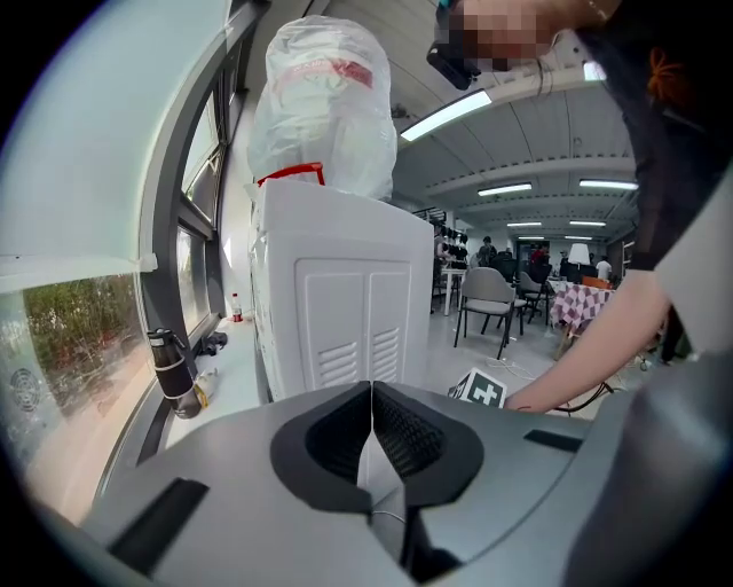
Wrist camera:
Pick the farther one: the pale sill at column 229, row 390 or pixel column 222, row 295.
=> pixel column 222, row 295
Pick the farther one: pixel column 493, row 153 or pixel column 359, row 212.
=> pixel column 493, row 153
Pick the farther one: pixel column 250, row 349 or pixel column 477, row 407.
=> pixel column 250, row 349
